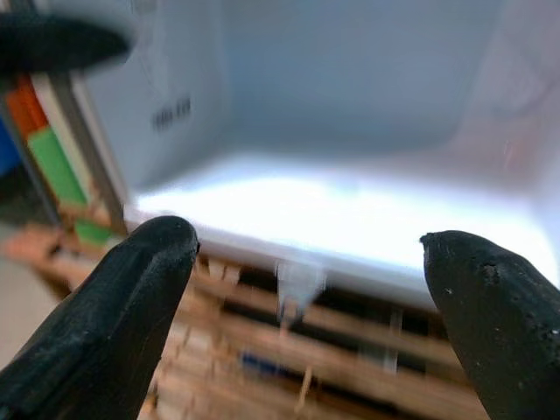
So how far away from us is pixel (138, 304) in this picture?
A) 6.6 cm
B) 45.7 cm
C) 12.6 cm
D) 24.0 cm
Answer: A
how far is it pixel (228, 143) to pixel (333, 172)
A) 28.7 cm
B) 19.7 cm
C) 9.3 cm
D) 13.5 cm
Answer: D
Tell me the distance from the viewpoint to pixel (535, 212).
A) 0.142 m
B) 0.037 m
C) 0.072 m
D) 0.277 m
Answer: D
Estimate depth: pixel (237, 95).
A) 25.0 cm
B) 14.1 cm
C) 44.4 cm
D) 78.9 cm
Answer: C
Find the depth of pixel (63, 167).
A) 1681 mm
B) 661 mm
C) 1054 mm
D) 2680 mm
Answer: C
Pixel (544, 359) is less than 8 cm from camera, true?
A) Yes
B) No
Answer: A
